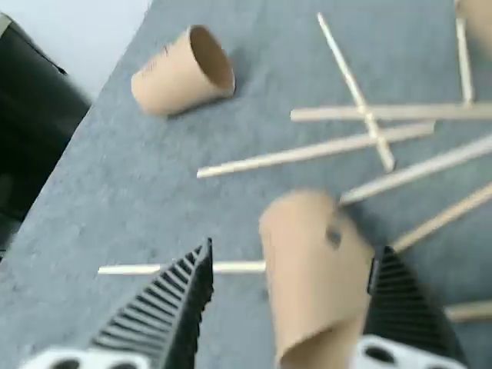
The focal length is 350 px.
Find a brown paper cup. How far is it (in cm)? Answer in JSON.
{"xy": [190, 74], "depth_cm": 32.9}
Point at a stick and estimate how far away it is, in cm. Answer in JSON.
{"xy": [383, 147], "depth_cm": 25.6}
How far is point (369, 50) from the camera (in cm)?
30.2
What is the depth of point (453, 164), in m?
0.232
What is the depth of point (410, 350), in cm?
7.2
